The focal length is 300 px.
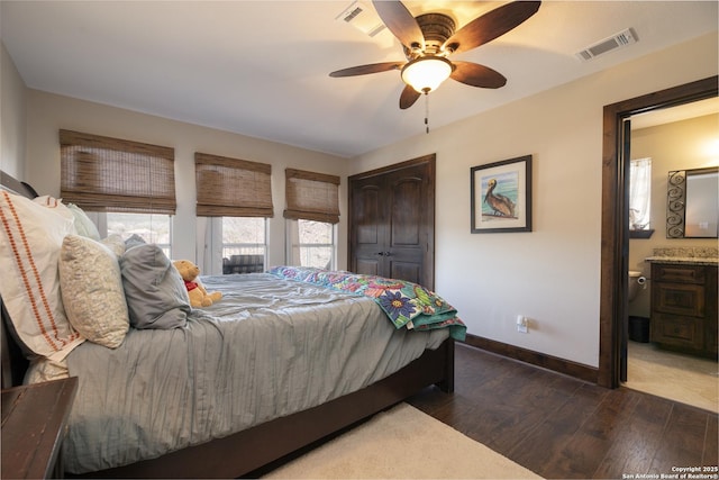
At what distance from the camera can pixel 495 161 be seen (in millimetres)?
3064

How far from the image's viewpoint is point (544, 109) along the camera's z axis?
273 cm

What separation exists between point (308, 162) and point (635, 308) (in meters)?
4.53

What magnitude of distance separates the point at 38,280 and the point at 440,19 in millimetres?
2203

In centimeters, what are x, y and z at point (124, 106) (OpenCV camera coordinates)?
(-238, -135, 308)

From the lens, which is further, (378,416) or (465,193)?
(465,193)

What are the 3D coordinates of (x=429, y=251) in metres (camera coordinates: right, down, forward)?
(0.86, 0.14, 3.70)

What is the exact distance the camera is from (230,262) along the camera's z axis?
3816mm

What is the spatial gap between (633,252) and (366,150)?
3626 millimetres

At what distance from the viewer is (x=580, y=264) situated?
98.6 inches

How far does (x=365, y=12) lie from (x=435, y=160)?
2.11 meters

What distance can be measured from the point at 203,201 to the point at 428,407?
10.3 feet

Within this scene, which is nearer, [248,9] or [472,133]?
[248,9]

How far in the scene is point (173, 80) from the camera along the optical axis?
8.45 ft

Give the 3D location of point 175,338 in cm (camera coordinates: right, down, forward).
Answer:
(-74, 40, 122)

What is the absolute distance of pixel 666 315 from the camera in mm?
3018

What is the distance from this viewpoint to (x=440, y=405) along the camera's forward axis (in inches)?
81.6

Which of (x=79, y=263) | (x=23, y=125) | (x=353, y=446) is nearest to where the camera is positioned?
(x=79, y=263)

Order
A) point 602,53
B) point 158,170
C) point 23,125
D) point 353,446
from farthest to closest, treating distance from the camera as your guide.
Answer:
point 158,170
point 23,125
point 602,53
point 353,446

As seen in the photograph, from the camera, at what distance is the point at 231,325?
1360 millimetres

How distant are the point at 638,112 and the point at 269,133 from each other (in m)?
3.62

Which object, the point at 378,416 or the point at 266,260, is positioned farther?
the point at 266,260

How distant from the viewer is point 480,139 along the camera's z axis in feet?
10.5
